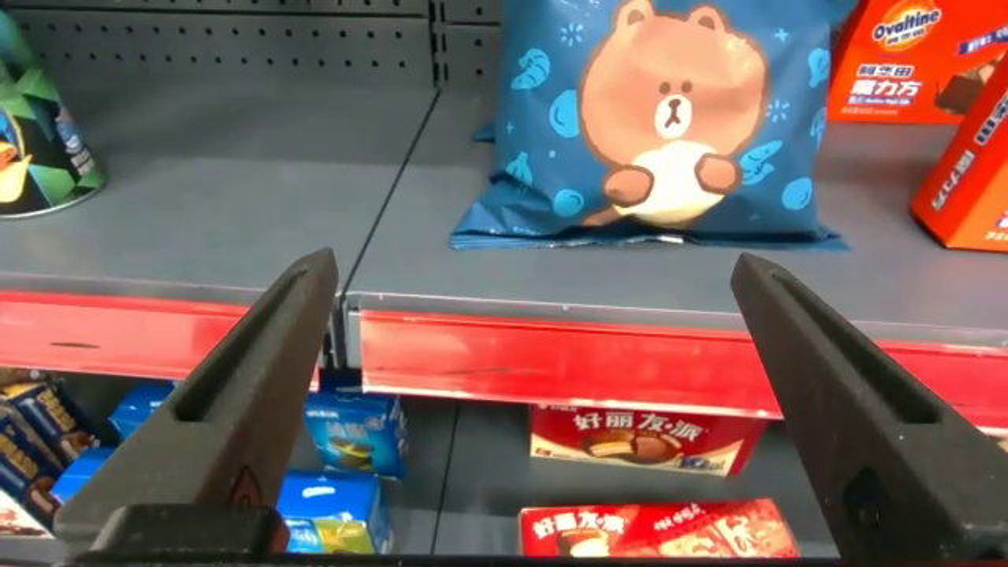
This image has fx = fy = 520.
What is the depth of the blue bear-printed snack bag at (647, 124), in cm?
25.8
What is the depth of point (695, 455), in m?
0.61
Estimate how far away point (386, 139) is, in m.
0.38
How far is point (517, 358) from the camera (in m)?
0.25
